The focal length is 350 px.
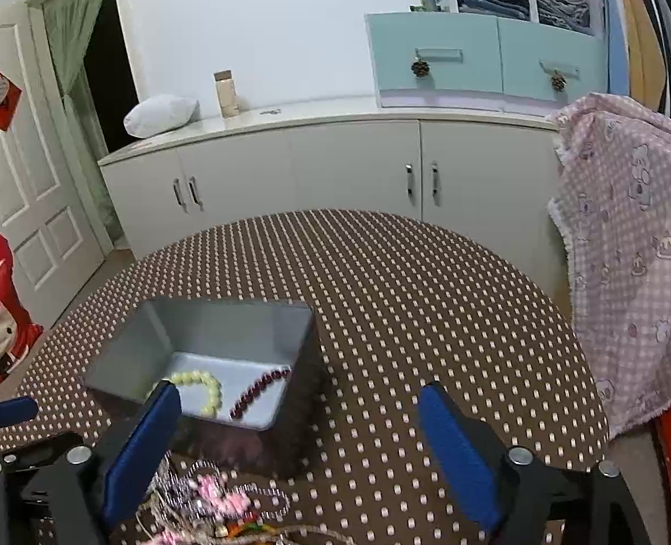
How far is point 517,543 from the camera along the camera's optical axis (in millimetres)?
43

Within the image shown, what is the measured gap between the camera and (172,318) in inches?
9.92

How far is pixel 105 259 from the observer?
2.006 m

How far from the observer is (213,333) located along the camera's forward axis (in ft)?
0.829

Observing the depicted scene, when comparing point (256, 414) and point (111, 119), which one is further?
point (111, 119)

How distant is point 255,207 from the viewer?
106.0 cm

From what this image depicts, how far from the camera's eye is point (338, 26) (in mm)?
1075

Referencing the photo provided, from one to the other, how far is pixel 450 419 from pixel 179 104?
1.520m

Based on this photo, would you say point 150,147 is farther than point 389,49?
Yes

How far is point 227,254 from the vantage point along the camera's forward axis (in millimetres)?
419

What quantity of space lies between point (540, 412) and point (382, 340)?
139 millimetres

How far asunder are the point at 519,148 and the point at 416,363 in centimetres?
80.9

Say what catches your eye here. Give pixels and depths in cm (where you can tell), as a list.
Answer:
- pale yellow bead bracelet [202,386]
- open grey tin [210,332]: 25.2 cm

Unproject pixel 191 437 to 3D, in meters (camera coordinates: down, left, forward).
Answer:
(0.094, 0.081, 0.171)

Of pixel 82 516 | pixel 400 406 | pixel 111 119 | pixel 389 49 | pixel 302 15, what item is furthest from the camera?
pixel 111 119

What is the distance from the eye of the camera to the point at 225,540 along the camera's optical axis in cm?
14.5

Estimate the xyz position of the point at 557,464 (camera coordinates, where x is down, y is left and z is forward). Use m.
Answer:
(0.117, -0.146, 0.162)

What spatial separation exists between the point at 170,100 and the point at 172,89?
0.174 metres
